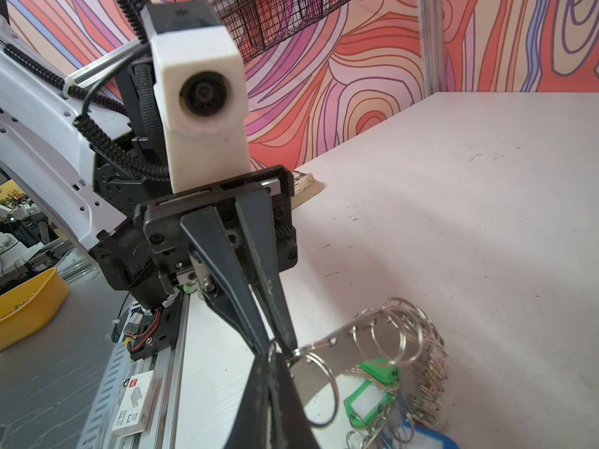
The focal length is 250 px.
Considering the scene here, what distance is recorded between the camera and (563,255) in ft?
0.869

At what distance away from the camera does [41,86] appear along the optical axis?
20.4cm

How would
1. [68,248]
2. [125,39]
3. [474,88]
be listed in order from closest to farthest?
1. [125,39]
2. [474,88]
3. [68,248]

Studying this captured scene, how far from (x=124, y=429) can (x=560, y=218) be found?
500mm

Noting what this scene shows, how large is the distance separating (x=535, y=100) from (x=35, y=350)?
1023mm

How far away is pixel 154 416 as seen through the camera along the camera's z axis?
0.847 feet

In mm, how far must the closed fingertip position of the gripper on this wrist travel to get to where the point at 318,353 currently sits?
29

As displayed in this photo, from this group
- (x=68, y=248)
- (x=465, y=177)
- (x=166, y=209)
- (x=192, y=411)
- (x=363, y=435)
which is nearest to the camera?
(x=166, y=209)

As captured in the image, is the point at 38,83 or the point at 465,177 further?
the point at 465,177

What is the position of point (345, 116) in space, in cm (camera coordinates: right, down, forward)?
(11.8, -27.0, 69.7)

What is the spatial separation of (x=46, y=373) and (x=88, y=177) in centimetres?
35.1

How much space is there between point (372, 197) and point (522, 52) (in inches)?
16.46

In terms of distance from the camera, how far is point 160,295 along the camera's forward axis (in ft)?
1.237

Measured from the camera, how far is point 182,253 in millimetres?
160

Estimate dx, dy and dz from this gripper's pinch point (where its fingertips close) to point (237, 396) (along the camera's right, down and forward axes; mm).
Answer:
(-52, 112, 154)

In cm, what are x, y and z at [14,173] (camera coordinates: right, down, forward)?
(-36.8, -6.2, 27.8)

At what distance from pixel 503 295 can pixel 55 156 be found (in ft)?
1.631

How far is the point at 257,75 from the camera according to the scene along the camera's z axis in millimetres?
585

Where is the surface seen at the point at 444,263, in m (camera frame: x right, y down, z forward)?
(0.155, 0.040, 0.297)

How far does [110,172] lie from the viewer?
9.03 inches

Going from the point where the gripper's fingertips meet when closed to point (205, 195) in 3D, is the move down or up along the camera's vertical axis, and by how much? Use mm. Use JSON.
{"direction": "up", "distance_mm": 66}

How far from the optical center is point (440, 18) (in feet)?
2.128

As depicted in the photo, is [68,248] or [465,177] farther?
[68,248]

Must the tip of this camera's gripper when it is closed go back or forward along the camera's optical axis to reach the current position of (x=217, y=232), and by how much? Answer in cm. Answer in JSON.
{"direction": "forward", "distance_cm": 3.3}

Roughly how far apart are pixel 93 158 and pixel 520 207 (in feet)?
1.540

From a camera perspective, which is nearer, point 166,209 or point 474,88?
point 166,209

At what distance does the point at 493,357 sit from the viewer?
217 millimetres
